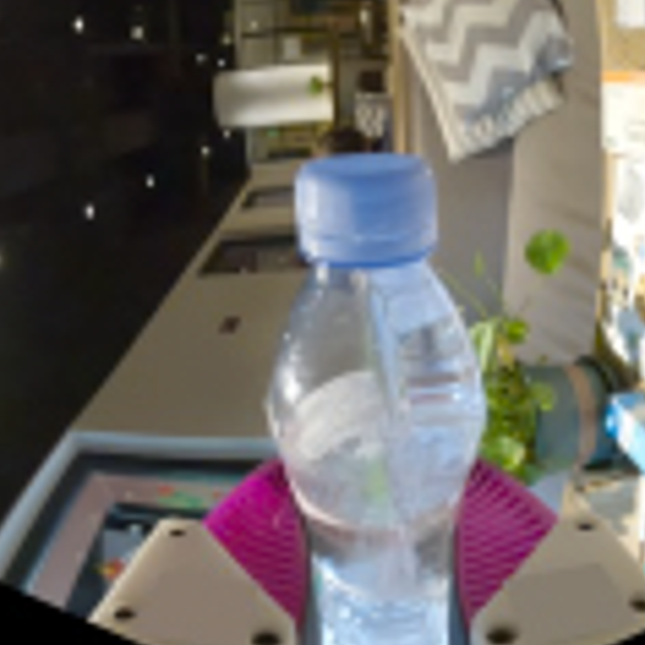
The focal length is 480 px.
Looking at the grey-and-white zigzag cloth at (489, 40) and the spot at pixel (155, 95), the one further back is the spot at pixel (155, 95).
The segment joining the grey-and-white zigzag cloth at (489, 40) and the spot at pixel (155, 95) has a length of 428 cm.
The nearer to the camera, of the spot at pixel (204, 450) and the spot at pixel (631, 336), is the spot at pixel (631, 336).
The real-world distance between the spot at pixel (631, 336) and the spot at pixel (232, 379) is approximately 215 cm.
When the spot at pixel (183, 347) and the spot at pixel (155, 500) are compared by distance to the camera, the closer is the spot at pixel (155, 500).
